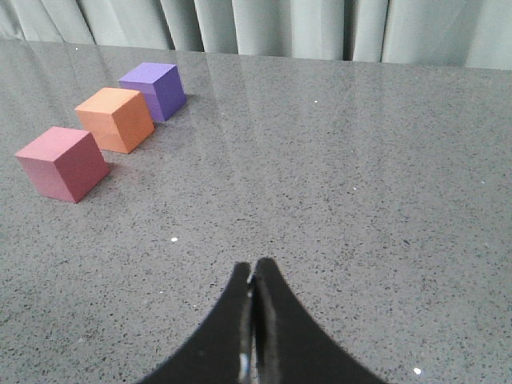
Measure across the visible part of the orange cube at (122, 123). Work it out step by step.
Physical size ≈ 8.7 cm
Opposite edges: (99, 91), (138, 144)
Size in the image = √((138 - 99)² + (144 - 91)²) = 66 px
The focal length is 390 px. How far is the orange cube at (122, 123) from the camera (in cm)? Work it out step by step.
Depth = focal length × physical size / size in the image = 390 × 8.7 / 66 = 51.4 cm
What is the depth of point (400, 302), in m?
0.30
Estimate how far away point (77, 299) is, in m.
0.34
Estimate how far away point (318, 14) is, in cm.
61.5
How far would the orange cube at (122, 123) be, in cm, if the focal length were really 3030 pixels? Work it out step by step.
Depth = focal length × physical size / size in the image = 3030 × 8.7 / 66 = 399.4 cm
